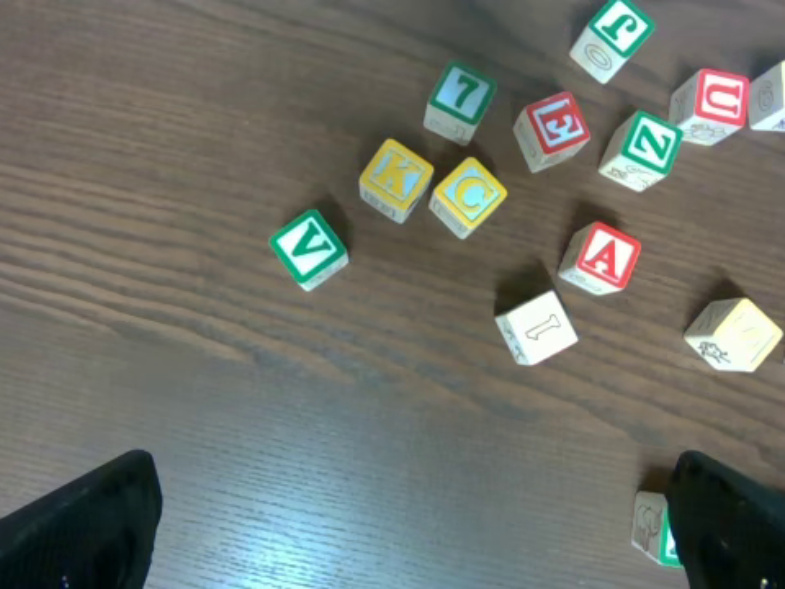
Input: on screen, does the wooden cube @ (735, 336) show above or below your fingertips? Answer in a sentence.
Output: In the picture, the wooden cube @ (735, 336) is above the fingertips.
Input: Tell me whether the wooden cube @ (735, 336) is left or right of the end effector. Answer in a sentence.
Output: In this image, the wooden cube @ (735, 336) sits on the gripper's right.
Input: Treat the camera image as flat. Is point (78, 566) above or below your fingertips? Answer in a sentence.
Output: In the camera image, point (78, 566) is below the fingertips.
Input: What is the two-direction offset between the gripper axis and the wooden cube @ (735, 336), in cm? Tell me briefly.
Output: Move 17.6 cm to the right and 7.3 cm down.
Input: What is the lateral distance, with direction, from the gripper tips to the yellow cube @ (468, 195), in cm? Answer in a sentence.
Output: The side offset from the fingertips to the yellow cube @ (468, 195) works out to 3.2 cm to the right.
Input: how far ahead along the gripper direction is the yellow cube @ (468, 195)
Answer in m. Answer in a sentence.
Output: The remaining forward travel before the fingers are even with the yellow cube @ (468, 195) is 0.207 m.
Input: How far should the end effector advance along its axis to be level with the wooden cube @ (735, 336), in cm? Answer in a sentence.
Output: The approach depth from the fingertips to the wooden cube @ (735, 336) is about 17.6 cm.
